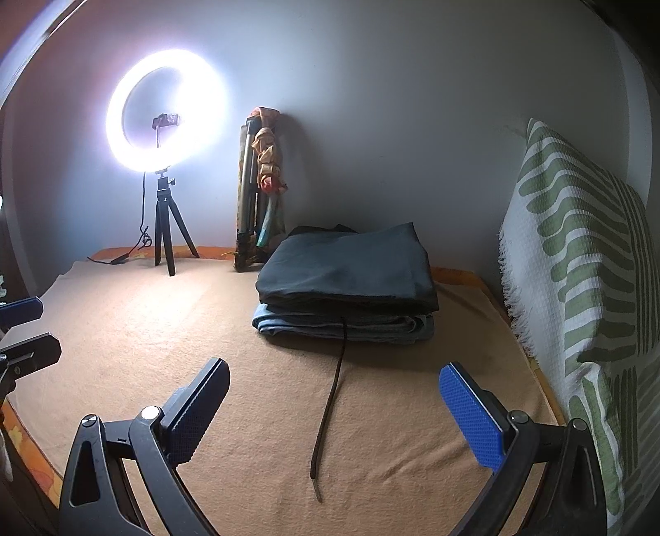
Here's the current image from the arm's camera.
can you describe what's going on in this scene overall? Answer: a flat surface covered in tan fabric sits against a plain wall, with a neat pile of folded cloth in the middle. there's lighting gear and some upright poles wrapped in fabric toward the back, and a patterned textile on the right. robot gripper jaws reach in from the bottom of the view.
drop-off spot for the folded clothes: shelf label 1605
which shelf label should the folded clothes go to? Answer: shelf label 1605
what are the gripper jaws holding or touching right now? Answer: nothing, they're open and empty
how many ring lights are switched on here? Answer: there's one ring light on.
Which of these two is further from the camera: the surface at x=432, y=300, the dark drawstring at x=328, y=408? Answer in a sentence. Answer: From the camera's viewpoint, the farther of the surface at x=432, y=300 and the dark drawstring at x=328, y=408 is the surface at x=432, y=300.
